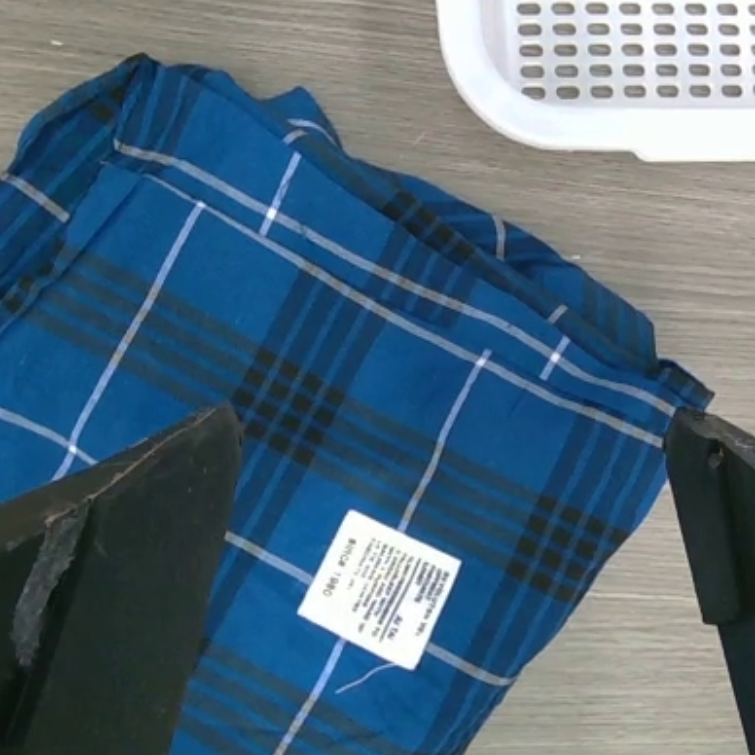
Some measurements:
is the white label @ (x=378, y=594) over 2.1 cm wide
yes
